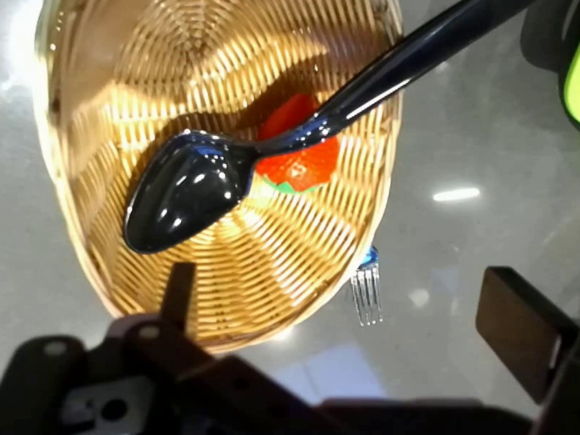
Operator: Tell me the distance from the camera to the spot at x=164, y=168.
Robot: 0.263 m, roughly.
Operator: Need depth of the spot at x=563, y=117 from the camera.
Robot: I'd say 0.440 m.
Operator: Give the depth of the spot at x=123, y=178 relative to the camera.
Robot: 0.273 m.
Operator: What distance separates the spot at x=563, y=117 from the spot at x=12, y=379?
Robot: Close to 0.451 m.
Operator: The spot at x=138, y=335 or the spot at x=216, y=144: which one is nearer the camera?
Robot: The spot at x=138, y=335, by the look of it.
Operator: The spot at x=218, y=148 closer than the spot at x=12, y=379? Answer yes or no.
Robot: no
